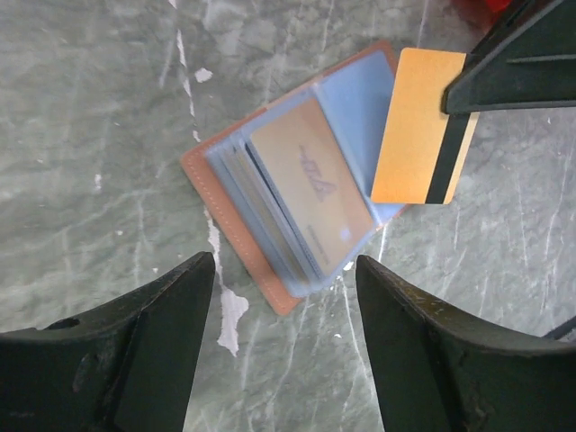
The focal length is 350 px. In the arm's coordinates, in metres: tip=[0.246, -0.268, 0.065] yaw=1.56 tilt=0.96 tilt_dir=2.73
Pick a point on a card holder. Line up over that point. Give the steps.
Card holder: pixel (291, 265)
Going straight down, the gripper lands at: (247, 251)
Offset right in the image ≈ 0.020 m
Offset up in the image ≈ -0.008 m
Image right, in the arm's axes = (cos(yaw), sin(yaw)) = (cos(1.56), sin(1.56)) = (0.011, 1.000)
Image up, in the arm's axes = (-sin(yaw), cos(yaw)) = (-1.000, 0.011)
Move = offset right · image right + offset up · image up = 0.020 · (0.011, 1.000) + (-0.008) · (-1.000, 0.011) = (0.008, 0.020) m
Goal = tip + move = (0.246, -0.268) + (0.008, 0.020) = (0.254, -0.248) m
Distance to move = √(0.008² + 0.020²) = 0.022 m
Lined up before the move (within 0.02 m)? 0.022 ≥ 0.02, so no
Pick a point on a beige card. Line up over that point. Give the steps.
Beige card: pixel (297, 148)
Going straight down, the gripper lands at: (247, 251)
Offset right in the image ≈ 0.021 m
Offset up in the image ≈ 0.055 m
Image right, in the arm's axes = (cos(yaw), sin(yaw)) = (cos(1.56), sin(1.56)) = (0.011, 1.000)
Image up, in the arm's axes = (-sin(yaw), cos(yaw)) = (-1.000, 0.011)
Move = offset right · image right + offset up · image up = 0.021 · (0.011, 1.000) + 0.055 · (-1.000, 0.011) = (-0.055, 0.022) m
Goal = tip + move = (0.246, -0.268) + (-0.055, 0.022) = (0.191, -0.246) m
Distance to move = √((-0.055)² + 0.022²) = 0.059 m
Lined up before the move (within 0.02 m)? 0.059 ≥ 0.02, so no
